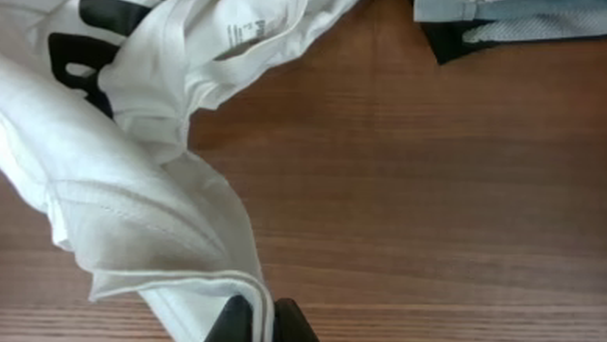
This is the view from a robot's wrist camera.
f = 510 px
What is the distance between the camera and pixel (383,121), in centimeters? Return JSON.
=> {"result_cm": 35.4}
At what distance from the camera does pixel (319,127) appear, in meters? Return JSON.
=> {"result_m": 0.356}
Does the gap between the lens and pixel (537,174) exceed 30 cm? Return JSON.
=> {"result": true}
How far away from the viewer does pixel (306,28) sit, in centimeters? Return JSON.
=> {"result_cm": 32.8}
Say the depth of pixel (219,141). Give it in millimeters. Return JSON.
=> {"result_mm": 359}
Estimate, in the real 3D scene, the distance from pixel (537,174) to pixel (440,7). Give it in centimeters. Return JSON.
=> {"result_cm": 14.3}
